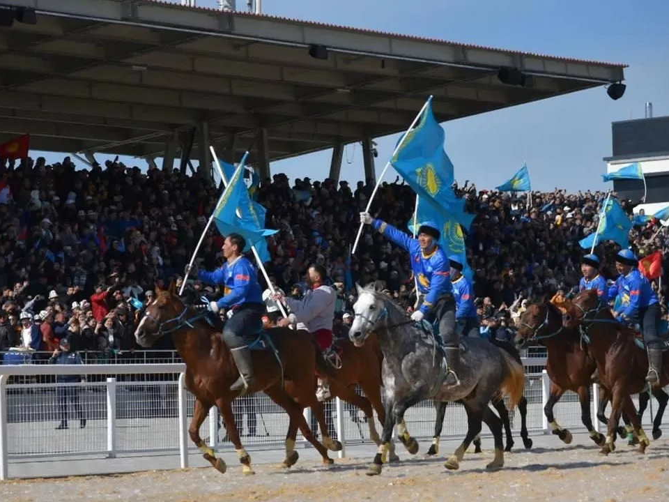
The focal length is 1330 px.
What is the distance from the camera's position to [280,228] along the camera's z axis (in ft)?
101

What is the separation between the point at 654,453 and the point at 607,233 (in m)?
14.7

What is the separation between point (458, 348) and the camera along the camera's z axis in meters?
13.8

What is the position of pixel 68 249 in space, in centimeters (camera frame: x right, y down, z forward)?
(-503, -3, 2504)

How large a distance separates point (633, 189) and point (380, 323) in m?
47.0

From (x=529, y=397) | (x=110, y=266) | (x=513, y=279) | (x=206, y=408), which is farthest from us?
(x=513, y=279)

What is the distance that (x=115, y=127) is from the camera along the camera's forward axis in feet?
128

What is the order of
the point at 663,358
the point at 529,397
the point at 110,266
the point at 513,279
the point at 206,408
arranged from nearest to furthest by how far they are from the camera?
the point at 206,408 < the point at 663,358 < the point at 529,397 < the point at 110,266 < the point at 513,279

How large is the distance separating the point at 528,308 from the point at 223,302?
412 cm

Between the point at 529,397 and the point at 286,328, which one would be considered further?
the point at 529,397

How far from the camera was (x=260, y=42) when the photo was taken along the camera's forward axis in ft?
94.6

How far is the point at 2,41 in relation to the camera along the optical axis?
27.1 meters

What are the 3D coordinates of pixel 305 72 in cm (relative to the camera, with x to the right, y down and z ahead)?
(-71, -442, 3274)

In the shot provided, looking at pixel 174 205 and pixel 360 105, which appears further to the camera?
pixel 360 105

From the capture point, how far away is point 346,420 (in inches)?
703

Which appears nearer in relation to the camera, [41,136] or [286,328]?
[286,328]

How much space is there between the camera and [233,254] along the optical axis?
14.1 m

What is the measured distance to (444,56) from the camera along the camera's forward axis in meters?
31.2

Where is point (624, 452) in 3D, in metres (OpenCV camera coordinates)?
(3.51, 2.44, 16.05)

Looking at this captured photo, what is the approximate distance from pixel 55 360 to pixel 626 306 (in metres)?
7.75

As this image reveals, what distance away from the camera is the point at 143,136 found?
129 feet

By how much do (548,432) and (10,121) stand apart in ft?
72.0

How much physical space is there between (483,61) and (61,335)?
1525 cm
